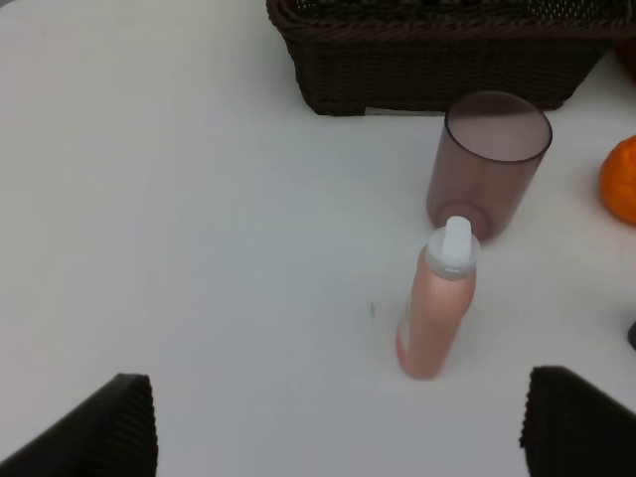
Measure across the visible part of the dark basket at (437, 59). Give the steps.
Actual size ≈ 24.8 cm
Edges: (291, 58), (600, 58)
Size in the image = 600 - 291 = 309 px
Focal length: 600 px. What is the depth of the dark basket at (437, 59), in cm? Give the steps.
Depth = focal length * actual size / size in the image = 600 * 24.8 / 309 = 48.2 cm
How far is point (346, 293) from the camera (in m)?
0.43
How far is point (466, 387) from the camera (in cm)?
39.6
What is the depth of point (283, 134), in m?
0.53
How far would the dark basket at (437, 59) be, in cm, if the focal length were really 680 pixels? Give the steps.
Depth = focal length * actual size / size in the image = 680 * 24.8 / 309 = 54.6 cm
